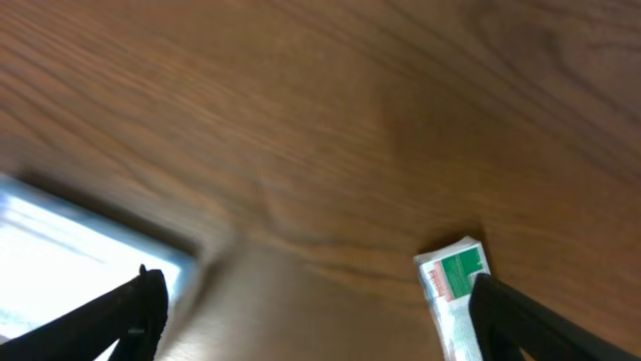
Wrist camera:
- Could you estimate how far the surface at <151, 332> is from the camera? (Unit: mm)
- 87 mm
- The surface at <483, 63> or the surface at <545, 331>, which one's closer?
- the surface at <545, 331>
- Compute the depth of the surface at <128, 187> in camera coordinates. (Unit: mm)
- 279 mm
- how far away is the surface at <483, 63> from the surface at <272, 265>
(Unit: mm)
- 259 mm
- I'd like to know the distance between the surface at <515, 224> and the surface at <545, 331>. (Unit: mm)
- 261 mm
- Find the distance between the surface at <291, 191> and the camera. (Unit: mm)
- 284 mm
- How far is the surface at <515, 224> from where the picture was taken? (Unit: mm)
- 290 mm
